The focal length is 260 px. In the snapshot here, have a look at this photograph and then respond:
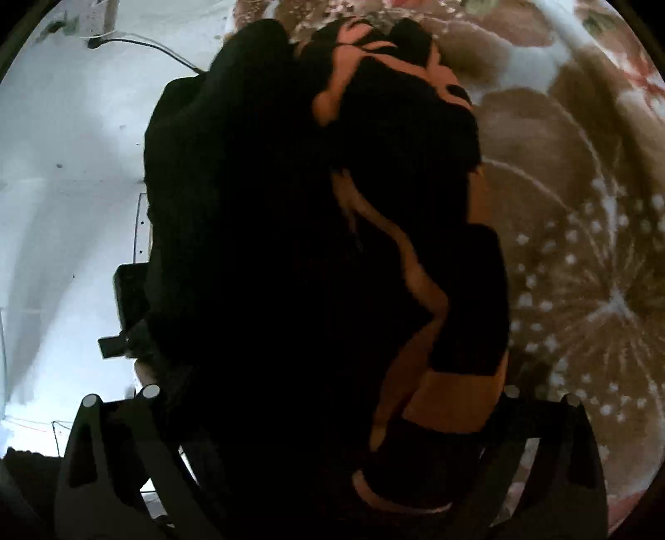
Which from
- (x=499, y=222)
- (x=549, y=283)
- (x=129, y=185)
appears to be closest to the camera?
(x=549, y=283)

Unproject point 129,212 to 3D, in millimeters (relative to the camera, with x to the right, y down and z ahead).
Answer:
(-1020, -281, 958)

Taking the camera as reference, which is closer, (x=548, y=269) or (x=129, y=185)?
(x=548, y=269)

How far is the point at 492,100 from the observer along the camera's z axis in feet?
0.289

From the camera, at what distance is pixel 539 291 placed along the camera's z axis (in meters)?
0.079

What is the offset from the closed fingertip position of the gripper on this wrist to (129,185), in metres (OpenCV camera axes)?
(-1.055, -0.470, 0.833)

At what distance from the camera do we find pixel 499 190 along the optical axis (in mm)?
95

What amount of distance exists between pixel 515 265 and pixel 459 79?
10.4 centimetres

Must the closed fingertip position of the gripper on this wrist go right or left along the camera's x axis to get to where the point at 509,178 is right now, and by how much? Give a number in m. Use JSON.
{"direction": "right", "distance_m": 0.080}

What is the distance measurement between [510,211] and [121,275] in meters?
0.348

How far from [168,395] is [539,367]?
143mm

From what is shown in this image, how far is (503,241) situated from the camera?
0.095 metres

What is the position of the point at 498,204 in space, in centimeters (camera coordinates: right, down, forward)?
(7.6, -3.0, 9.6)

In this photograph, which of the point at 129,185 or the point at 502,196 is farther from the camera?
the point at 129,185

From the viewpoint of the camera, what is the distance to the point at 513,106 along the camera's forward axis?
0.080 meters

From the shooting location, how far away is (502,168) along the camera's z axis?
9.2 cm

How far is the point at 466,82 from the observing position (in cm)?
9.7

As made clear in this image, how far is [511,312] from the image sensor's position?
0.089 meters

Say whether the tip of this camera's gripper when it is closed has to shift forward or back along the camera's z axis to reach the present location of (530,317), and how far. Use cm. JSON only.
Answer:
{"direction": "back", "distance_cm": 4.8}

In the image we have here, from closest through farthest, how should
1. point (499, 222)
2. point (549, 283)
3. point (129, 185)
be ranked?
point (549, 283) < point (499, 222) < point (129, 185)

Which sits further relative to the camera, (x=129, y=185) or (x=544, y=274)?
(x=129, y=185)

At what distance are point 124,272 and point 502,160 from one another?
35.2cm

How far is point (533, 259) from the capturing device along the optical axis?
0.083m

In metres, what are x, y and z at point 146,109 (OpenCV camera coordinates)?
(-0.628, -0.537, 0.559)

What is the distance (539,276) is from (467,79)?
0.109 meters

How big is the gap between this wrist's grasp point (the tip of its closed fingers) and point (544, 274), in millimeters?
106

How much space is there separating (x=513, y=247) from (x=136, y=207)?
1.416m
